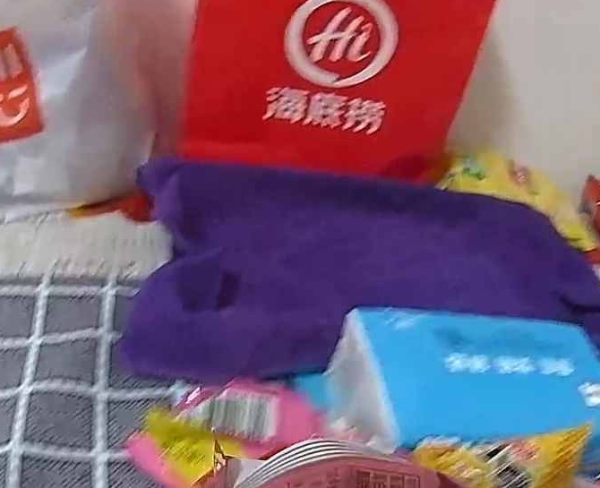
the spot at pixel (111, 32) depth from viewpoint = 37 centimetres.
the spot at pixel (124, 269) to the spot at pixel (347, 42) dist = 24 centimetres.
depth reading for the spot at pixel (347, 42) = 42 centimetres.
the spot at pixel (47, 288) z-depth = 32 centimetres.
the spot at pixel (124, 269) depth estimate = 37 centimetres.
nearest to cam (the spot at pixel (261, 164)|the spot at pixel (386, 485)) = The spot at pixel (386, 485).
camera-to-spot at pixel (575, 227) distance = 55 centimetres.
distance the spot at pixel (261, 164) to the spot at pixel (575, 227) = 33 centimetres.
